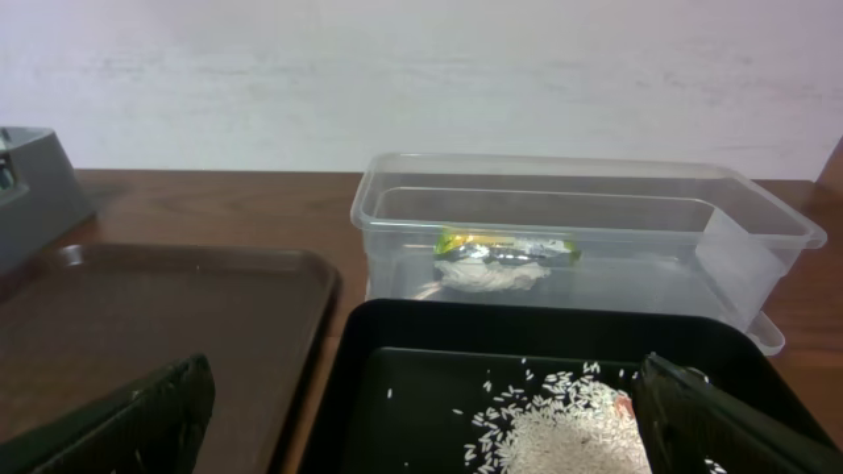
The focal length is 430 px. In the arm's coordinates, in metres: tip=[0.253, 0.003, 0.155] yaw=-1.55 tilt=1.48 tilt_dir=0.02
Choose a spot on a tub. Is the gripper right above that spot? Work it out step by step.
Tub: pixel (738, 250)
Spot straight below the gripper: below the image
Offset right in the image: about 0.212 m
Offset up in the image: about 0.179 m
Image right, in the arm's axes = (cos(yaw), sin(yaw)) = (cos(-1.55), sin(-1.55)) = (0.021, -1.000)
Image up, in the arm's axes = (-sin(yaw), cos(yaw)) = (1.000, 0.021)
Move = offset right * image right + offset up * image up = 0.212 * (0.021, -1.000) + 0.179 * (1.000, 0.021) = (0.183, -0.208) m
Goal = tip + move = (0.253, 0.003) + (0.183, -0.208) = (0.436, -0.205) m
Length of the move = sqrt(0.183^2 + (-0.208)^2) = 0.277 m
Lined up (within 0.02 m)? 0.277 >= 0.02, so no
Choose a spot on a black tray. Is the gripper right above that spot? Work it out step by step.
Black tray: pixel (410, 383)
Spot straight below the gripper: below the image
Offset right in the image: about -0.011 m
Offset up in the image: about 0.144 m
Image right, in the arm's axes = (cos(yaw), sin(yaw)) = (cos(-1.55), sin(-1.55)) = (0.021, -1.000)
Image up, in the arm's axes = (-sin(yaw), cos(yaw)) = (1.000, 0.021)
Move = offset right * image right + offset up * image up = -0.011 * (0.021, -1.000) + 0.144 * (1.000, 0.021) = (0.144, 0.014) m
Goal = tip + move = (0.253, 0.003) + (0.144, 0.014) = (0.397, 0.017) m
Length of the move = sqrt(0.144^2 + 0.014^2) = 0.145 m
Lined up (within 0.02 m)? 0.145 >= 0.02, so no
